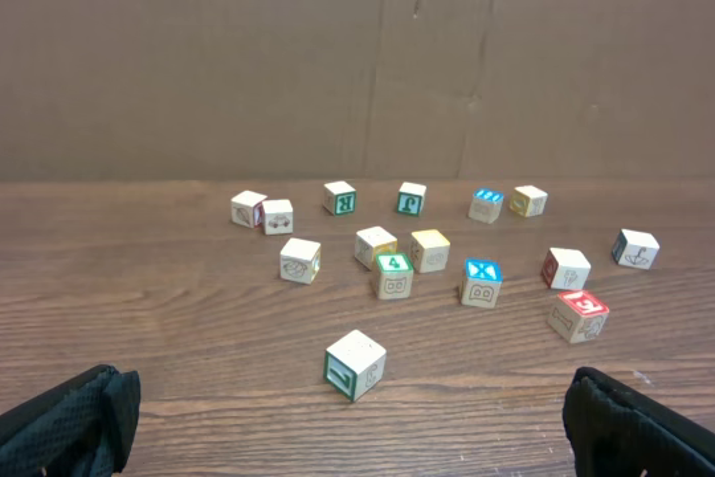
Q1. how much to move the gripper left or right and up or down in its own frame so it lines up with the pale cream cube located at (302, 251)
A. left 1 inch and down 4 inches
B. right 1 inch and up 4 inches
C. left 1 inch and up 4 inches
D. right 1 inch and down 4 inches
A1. A. left 1 inch and down 4 inches

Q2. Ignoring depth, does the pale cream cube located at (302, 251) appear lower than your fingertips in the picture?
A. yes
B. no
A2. B. no

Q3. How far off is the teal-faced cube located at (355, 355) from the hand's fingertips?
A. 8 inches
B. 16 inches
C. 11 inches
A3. A. 8 inches

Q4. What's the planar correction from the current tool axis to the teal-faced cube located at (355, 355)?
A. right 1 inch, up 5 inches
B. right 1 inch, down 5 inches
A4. B. right 1 inch, down 5 inches

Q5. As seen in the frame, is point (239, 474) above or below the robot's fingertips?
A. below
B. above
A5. A. below

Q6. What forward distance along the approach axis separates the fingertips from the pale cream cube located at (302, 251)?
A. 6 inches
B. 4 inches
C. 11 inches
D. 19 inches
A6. C. 11 inches

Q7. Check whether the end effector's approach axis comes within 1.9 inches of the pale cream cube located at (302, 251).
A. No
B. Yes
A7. A. No

